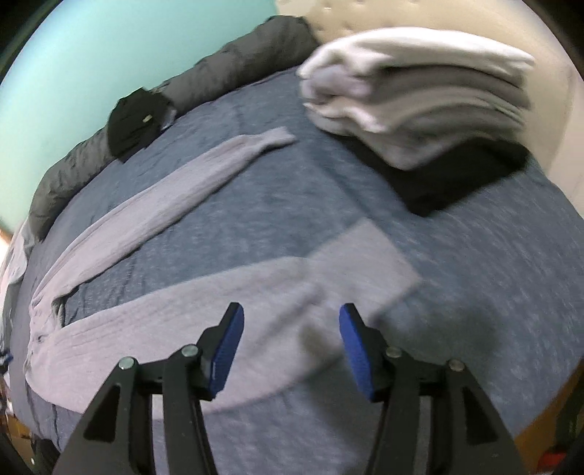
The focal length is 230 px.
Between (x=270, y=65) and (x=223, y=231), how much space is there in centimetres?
76.1

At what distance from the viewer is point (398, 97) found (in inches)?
5.38

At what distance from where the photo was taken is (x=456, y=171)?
18.1 centimetres

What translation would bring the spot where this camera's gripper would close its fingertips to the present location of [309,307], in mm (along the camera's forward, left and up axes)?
(69, -16, -18)

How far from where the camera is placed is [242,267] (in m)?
0.240

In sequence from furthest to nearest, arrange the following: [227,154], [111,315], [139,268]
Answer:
[227,154], [139,268], [111,315]

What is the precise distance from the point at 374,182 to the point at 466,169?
0.119 meters

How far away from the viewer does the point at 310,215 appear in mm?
260

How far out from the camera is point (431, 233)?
197 mm

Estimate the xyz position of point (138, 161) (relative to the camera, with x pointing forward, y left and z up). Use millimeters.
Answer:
(606, 532, 299)

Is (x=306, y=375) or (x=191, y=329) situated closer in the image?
(x=306, y=375)

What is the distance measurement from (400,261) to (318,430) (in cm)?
16.9

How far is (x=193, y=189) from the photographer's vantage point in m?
0.346

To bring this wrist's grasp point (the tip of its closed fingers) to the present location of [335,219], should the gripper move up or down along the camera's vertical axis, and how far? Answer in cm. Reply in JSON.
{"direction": "up", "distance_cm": 6.7}

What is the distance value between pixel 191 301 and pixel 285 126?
0.373 m

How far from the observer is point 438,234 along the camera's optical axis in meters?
0.194

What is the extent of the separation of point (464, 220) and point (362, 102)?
16.2cm

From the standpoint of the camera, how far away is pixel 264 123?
45.6 centimetres

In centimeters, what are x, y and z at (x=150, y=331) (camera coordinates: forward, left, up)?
(23.1, 18.0, -10.9)

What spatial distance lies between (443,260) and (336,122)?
226 mm

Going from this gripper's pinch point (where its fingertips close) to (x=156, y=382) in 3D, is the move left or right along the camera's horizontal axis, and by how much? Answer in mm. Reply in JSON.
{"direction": "left", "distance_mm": 50}

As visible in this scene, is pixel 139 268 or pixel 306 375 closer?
pixel 306 375

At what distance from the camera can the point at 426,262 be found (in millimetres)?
187

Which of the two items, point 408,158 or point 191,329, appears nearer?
point 408,158

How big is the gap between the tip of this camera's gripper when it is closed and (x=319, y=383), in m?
0.088

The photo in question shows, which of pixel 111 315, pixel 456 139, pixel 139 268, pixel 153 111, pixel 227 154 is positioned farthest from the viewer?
pixel 153 111

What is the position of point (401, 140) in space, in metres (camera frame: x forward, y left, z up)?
(0.165, -0.098, 0.095)
